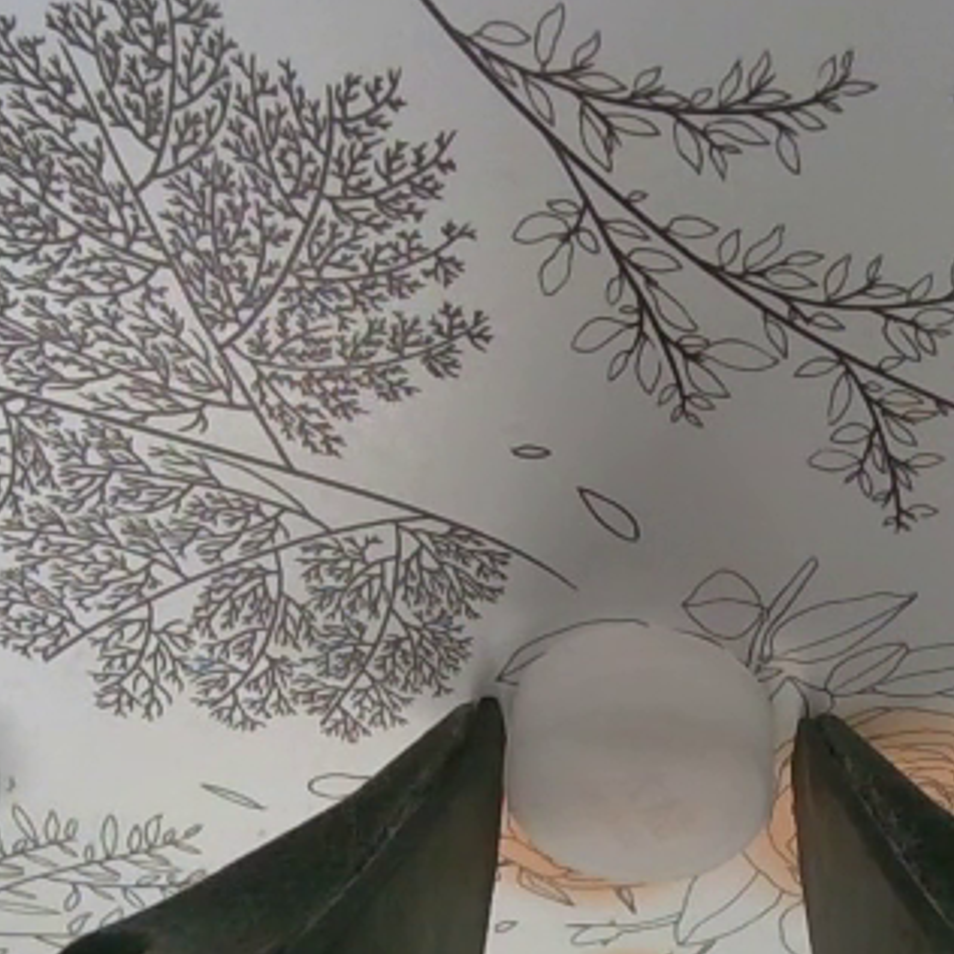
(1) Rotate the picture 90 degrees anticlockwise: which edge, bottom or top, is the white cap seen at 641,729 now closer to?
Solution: top
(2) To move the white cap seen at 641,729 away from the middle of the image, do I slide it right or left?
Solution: right
